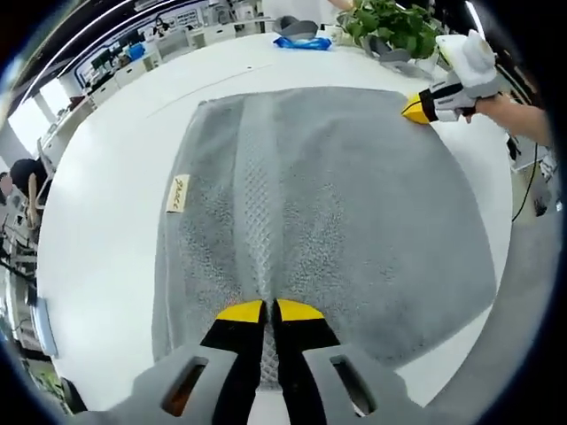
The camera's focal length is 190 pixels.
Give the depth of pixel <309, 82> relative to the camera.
26.2 centimetres
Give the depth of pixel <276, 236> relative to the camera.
12.9 centimetres
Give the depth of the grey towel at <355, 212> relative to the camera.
13.6 centimetres
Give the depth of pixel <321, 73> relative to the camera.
28.5 centimetres
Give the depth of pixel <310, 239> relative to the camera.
12.9 centimetres
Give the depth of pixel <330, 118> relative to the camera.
17.4 centimetres
